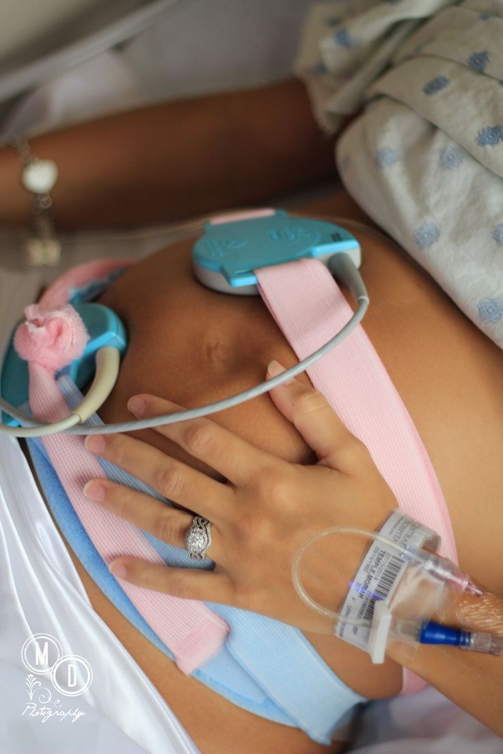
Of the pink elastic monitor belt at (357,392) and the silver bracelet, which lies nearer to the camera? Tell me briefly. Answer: Should be the pink elastic monitor belt.
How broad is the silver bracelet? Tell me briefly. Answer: Looks like 12 millimetres.
